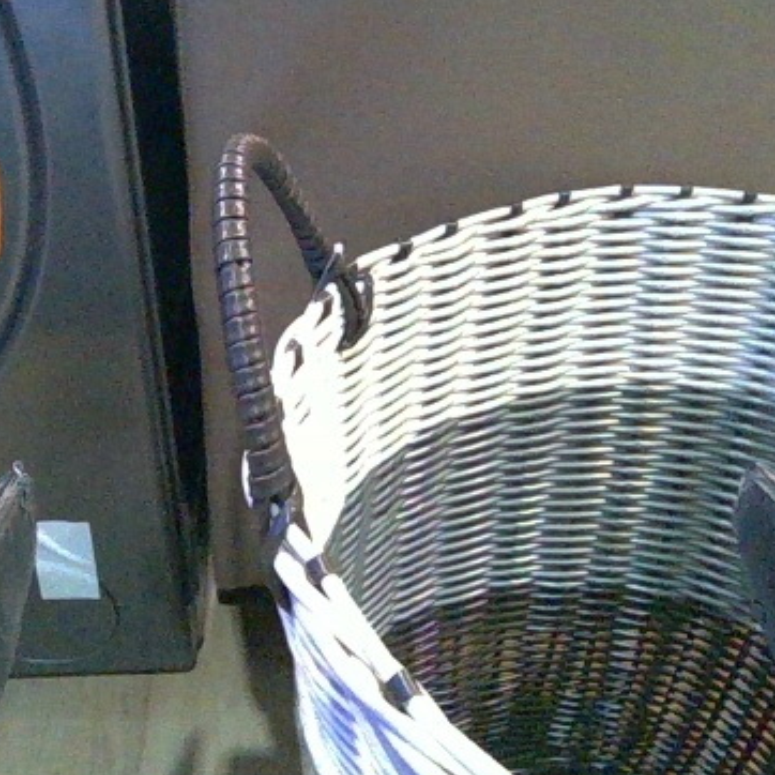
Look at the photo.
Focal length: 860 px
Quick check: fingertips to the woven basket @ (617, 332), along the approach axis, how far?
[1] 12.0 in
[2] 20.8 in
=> 1
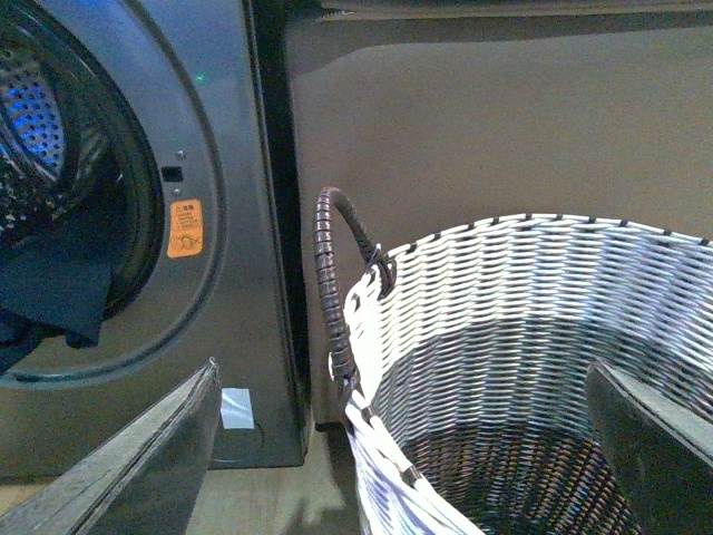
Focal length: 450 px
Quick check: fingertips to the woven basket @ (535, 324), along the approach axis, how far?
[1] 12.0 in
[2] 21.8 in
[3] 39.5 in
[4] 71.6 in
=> 1
